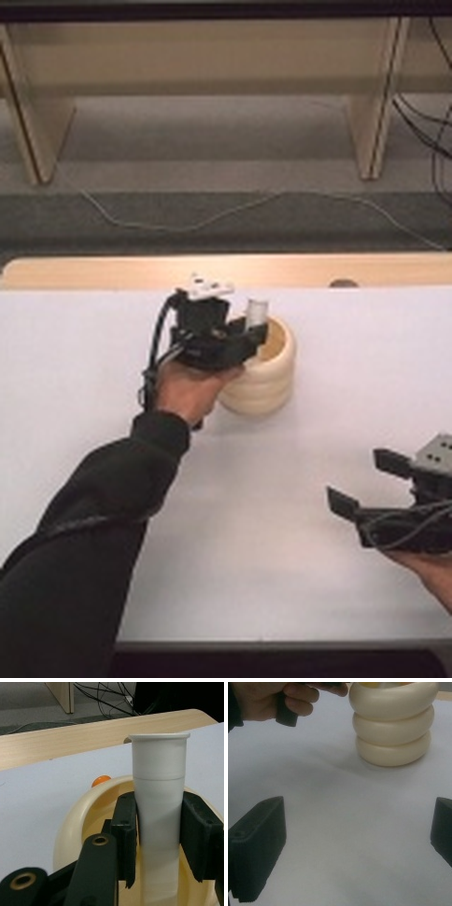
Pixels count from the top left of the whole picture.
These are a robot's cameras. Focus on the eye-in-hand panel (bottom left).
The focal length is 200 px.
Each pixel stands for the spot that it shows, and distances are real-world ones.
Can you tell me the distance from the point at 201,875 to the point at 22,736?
1.127ft

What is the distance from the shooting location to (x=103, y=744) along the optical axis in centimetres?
35.2

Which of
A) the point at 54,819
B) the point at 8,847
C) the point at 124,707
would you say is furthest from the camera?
the point at 124,707

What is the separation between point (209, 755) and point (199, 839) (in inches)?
12.10

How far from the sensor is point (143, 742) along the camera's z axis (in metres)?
0.078

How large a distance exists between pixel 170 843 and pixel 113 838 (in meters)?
0.030

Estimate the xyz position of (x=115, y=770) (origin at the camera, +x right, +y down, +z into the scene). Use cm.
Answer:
(0.5, -3.3, 28.3)

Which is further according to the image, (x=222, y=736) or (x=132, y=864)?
(x=222, y=736)

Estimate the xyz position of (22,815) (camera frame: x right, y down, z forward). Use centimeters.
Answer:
(-9.0, 2.2, 22.2)

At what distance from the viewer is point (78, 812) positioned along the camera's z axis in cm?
9.2

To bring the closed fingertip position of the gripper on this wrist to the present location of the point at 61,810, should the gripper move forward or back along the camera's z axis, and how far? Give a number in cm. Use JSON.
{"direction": "forward", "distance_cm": 12.0}

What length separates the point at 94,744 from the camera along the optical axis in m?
0.349

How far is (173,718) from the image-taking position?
448mm

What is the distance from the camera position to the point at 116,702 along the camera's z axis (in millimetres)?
1914

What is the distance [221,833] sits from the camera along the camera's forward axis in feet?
0.224

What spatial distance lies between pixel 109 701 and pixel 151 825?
2.043m

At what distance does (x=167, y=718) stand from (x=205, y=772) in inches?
7.92

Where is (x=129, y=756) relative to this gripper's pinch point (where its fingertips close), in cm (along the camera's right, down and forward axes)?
(0.1, -6.3, 19.5)

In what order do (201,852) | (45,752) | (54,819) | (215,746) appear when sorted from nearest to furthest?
(201,852) < (54,819) < (45,752) < (215,746)

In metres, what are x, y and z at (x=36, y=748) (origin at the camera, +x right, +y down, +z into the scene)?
(-0.112, -0.069, 0.326)

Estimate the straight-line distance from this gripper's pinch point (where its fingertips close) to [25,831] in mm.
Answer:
151

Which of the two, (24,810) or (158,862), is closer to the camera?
(158,862)

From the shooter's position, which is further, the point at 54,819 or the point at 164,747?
the point at 54,819

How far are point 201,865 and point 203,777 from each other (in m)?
0.253

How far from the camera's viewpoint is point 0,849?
0.197m

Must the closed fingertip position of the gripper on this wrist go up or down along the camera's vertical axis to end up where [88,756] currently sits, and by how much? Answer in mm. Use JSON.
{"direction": "up", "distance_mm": 61}

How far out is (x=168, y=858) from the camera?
88 millimetres
